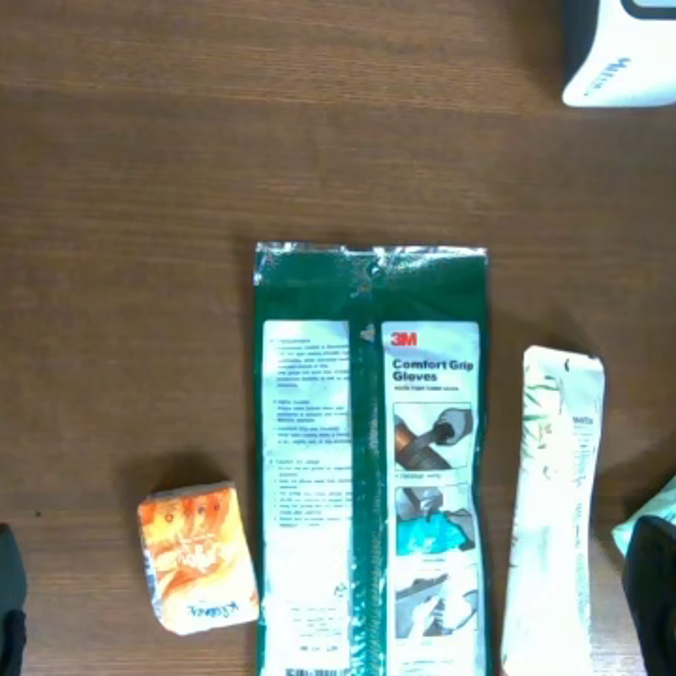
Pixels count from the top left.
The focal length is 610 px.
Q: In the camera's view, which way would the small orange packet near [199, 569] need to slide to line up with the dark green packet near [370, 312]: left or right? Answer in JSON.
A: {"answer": "right"}
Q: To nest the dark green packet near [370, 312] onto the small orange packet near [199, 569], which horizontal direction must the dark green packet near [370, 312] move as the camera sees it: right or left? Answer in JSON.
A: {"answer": "left"}
